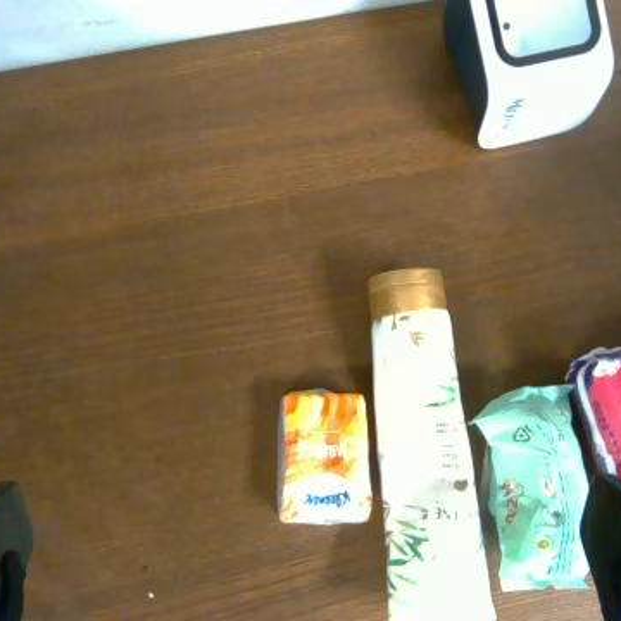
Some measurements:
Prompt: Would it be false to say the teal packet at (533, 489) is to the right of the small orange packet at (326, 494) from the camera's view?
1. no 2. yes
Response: 1.

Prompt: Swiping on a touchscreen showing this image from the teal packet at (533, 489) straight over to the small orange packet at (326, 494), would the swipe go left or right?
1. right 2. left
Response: 2.

